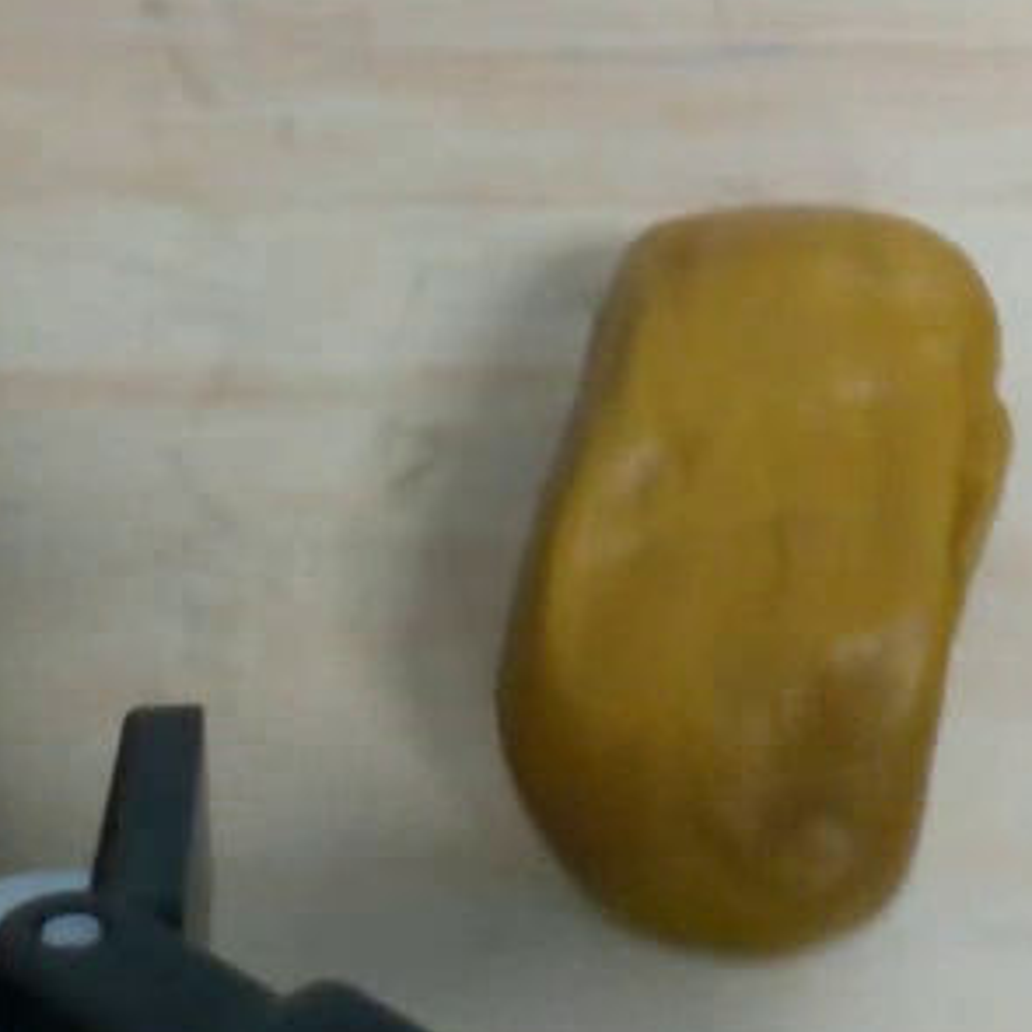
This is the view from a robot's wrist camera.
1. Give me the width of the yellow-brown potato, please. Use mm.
Roughly 45 mm.
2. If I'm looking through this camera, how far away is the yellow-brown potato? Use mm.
Roughly 220 mm.
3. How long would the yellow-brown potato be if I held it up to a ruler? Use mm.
Roughly 82 mm.
